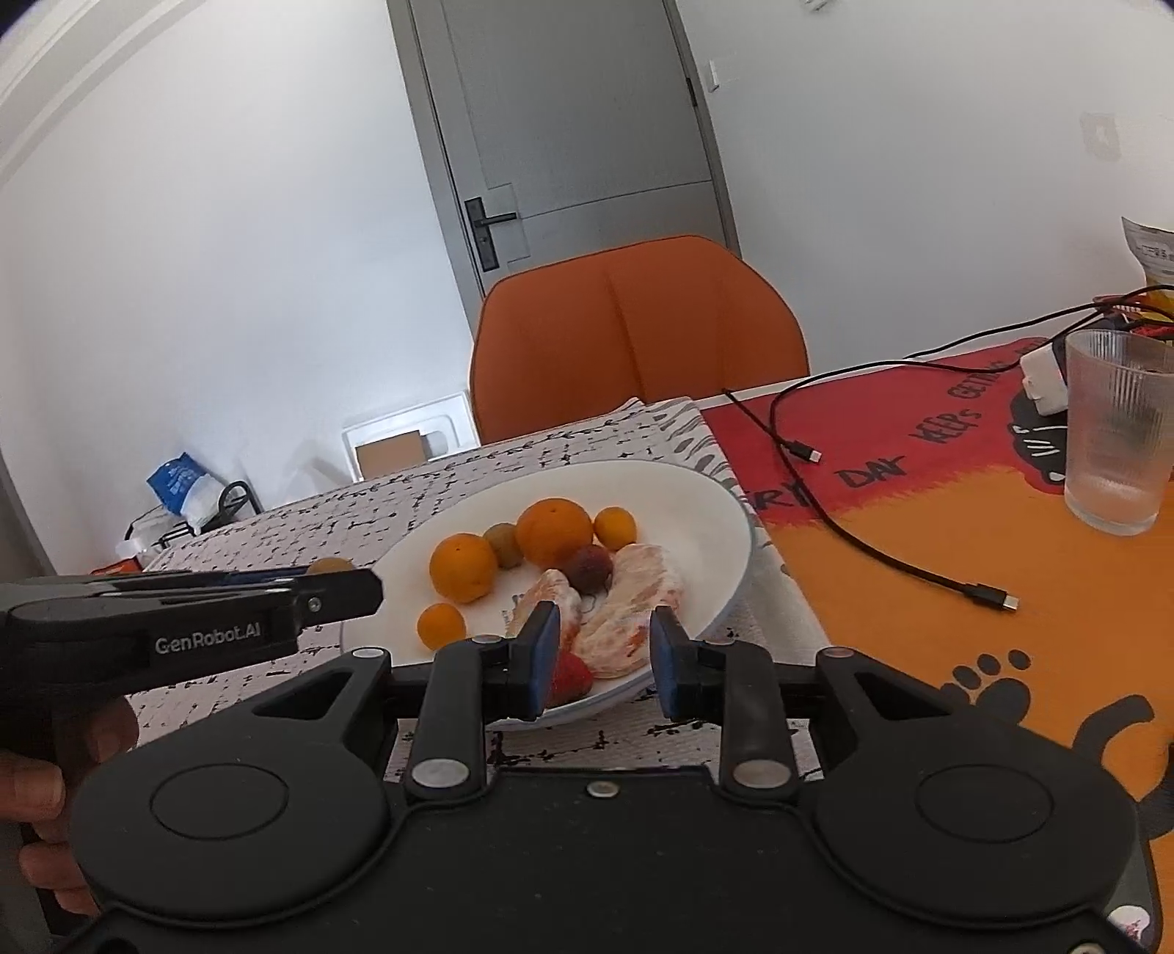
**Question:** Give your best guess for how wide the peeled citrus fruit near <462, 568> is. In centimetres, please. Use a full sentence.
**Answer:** The span of the peeled citrus fruit near <462, 568> from edge to edge is 3.8 centimetres.

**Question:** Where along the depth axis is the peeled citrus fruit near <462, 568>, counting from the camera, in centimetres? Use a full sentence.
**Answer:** The z-distance from the camera to the peeled citrus fruit near <462, 568> is 28.5 centimetres.

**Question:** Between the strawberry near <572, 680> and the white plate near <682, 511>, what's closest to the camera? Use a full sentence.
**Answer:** Checking the strawberry near <572, 680> against the white plate near <682, 511>, the one with less depth is the strawberry.

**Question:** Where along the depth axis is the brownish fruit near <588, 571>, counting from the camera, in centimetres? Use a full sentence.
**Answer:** In this image, the depth of the brownish fruit near <588, 571> is roughly 26.9 centimetres.

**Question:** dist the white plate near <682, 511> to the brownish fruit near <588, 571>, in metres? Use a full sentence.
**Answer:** The direct distance between the white plate near <682, 511> and the brownish fruit near <588, 571> works out to 0.062 metres.

